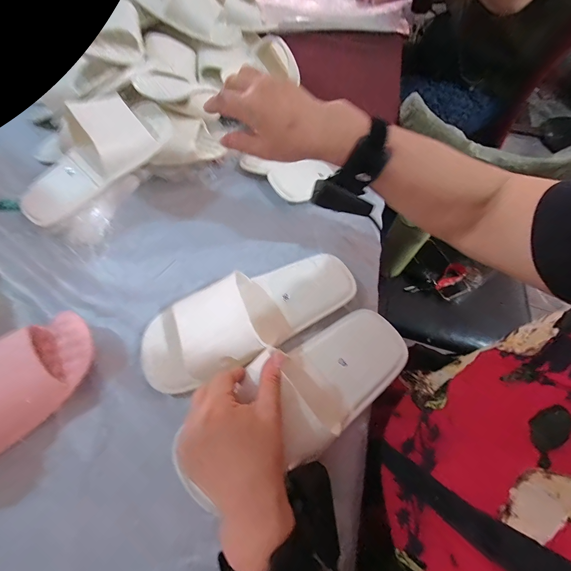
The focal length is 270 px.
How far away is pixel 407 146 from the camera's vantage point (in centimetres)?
26.8

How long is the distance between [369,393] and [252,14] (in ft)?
2.632

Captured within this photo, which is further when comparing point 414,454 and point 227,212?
point 227,212

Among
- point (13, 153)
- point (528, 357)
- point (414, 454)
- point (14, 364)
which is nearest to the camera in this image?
point (528, 357)

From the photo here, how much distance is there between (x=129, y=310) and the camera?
36.0cm

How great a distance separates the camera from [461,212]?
271 mm

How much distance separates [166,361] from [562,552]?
33.4 cm

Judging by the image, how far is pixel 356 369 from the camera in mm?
317

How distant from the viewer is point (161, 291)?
1.236 ft

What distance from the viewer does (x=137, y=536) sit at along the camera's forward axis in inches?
10.20

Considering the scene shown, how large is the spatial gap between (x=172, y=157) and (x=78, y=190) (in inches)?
5.65

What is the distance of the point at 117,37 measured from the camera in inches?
19.65

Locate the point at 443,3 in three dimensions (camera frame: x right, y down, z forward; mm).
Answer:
(534, -954, 914)

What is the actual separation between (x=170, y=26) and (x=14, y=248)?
490mm

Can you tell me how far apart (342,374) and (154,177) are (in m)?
0.439

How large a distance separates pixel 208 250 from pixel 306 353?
0.694ft

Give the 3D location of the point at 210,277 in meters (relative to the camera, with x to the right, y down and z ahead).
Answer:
(-0.109, -0.012, 0.392)

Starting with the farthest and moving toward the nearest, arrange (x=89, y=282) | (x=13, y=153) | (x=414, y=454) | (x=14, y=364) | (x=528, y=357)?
(x=13, y=153) → (x=89, y=282) → (x=14, y=364) → (x=414, y=454) → (x=528, y=357)

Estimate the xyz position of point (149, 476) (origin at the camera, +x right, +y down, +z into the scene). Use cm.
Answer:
(-14.1, 19.9, 28.1)

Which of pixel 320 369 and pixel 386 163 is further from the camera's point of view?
pixel 320 369

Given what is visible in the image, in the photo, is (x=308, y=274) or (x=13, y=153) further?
(x=13, y=153)

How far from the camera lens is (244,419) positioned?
0.218 m

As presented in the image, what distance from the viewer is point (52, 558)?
244mm
